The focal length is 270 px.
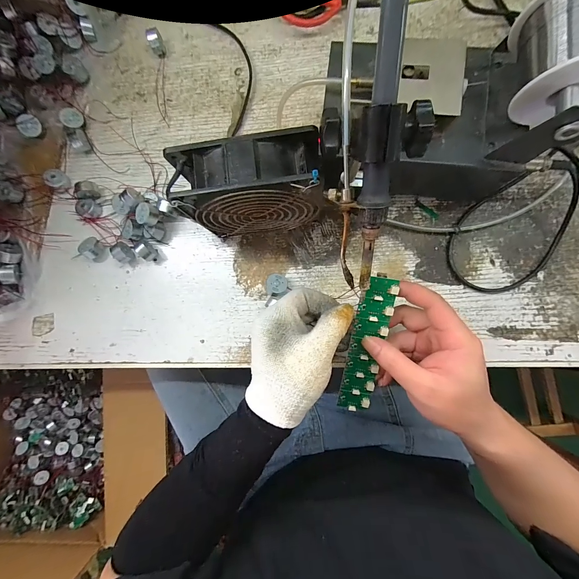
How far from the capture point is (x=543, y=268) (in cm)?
28.7

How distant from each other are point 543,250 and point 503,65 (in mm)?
183

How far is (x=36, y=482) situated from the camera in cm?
51.4

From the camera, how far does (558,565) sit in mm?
236

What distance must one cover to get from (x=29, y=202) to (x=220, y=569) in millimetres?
453

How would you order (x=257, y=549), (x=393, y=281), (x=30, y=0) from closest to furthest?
(x=393, y=281), (x=257, y=549), (x=30, y=0)

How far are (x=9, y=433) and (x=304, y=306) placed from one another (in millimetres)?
728

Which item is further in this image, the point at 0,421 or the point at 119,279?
the point at 0,421

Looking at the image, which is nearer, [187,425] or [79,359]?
[79,359]

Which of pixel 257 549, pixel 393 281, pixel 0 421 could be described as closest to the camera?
pixel 393 281

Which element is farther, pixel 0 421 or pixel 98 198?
pixel 0 421

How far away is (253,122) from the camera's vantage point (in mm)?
327

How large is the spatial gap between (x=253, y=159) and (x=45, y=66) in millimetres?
338

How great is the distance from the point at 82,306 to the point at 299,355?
10.95 inches

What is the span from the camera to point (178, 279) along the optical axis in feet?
1.05

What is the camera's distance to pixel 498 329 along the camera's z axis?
11.34 inches

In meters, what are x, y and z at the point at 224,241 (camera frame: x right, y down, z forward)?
(-0.077, -0.057, 0.319)

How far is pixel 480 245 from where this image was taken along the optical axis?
11.70 inches

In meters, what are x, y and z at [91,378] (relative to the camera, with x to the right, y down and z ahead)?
(-0.374, 0.168, 0.510)

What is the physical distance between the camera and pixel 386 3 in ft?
0.44

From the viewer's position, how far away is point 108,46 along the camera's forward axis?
33.8 centimetres

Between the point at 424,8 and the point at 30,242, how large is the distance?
54.5cm

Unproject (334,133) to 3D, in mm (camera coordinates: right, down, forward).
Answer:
(31, -106, 183)
